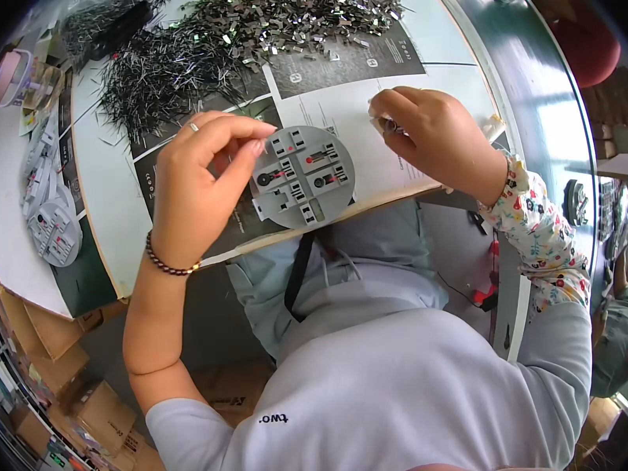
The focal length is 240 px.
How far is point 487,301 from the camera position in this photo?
0.610m

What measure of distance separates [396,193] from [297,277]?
8.98 inches

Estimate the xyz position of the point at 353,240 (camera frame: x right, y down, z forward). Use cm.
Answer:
(6.9, 0.8, 41.8)

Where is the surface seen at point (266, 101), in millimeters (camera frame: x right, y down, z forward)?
(-49, -143, 225)

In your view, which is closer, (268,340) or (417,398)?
(417,398)

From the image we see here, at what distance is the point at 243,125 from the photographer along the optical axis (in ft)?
0.510

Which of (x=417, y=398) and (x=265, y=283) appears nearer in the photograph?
(x=417, y=398)

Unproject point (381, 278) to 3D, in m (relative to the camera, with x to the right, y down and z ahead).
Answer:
(0.107, 0.068, 0.366)

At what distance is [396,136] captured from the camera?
190 mm

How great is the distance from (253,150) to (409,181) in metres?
0.171

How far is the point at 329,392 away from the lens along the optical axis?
0.163m

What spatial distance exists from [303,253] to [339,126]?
0.821ft

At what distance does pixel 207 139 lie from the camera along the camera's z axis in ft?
0.446

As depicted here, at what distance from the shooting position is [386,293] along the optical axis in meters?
0.344

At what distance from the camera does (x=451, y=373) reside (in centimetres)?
14.6

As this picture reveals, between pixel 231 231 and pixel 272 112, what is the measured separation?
0.135 m

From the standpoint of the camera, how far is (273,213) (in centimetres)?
23.6

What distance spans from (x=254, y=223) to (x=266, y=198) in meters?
0.034

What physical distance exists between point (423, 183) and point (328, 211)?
11.8 cm

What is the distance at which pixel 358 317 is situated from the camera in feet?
1.021

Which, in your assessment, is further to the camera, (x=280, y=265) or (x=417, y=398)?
(x=280, y=265)
